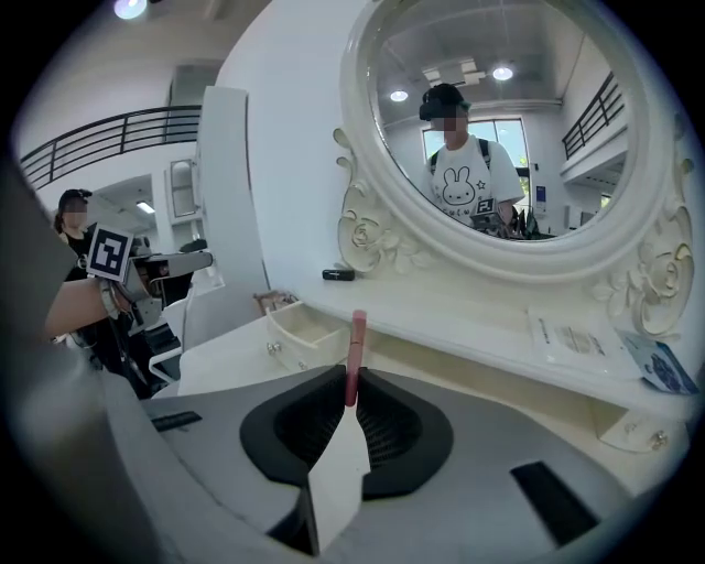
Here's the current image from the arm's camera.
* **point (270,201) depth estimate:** 65cm
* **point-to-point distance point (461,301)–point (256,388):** 28cm
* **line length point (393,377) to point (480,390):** 20cm
